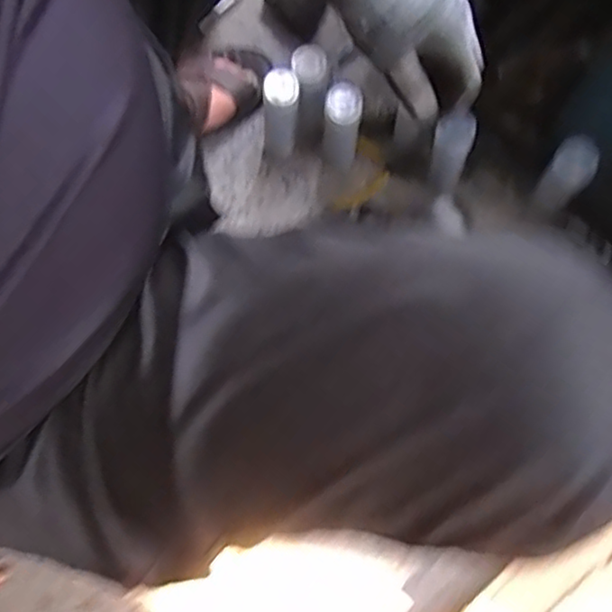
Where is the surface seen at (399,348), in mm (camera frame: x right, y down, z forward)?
(39, 18, 287)

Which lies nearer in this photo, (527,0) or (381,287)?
(381,287)

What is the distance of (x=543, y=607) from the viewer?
664 millimetres

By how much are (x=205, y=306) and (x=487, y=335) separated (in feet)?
0.450

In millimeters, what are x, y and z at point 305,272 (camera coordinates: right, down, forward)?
(-1, -17, 345)

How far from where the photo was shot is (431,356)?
282 mm

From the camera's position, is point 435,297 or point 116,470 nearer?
point 435,297

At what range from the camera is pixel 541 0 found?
0.743 meters

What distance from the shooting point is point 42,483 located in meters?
0.350

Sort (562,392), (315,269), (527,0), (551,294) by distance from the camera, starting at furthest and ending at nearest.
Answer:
(527,0), (315,269), (551,294), (562,392)

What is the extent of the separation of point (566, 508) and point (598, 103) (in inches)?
22.64

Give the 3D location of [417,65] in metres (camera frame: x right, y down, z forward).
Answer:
(0.082, -0.179, 0.499)

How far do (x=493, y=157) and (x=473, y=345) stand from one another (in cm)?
68.1

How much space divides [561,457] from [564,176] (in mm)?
606

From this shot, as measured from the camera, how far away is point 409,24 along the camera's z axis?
18.79 inches

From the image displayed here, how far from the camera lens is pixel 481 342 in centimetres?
27.9

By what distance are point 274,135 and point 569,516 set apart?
64.9cm

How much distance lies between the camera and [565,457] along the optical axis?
27.1cm

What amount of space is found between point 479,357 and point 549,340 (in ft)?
0.093

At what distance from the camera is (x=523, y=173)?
0.873 metres

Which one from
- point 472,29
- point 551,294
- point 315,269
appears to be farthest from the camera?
point 472,29

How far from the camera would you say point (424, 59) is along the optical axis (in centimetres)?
50.1

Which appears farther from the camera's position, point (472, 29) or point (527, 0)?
point (527, 0)
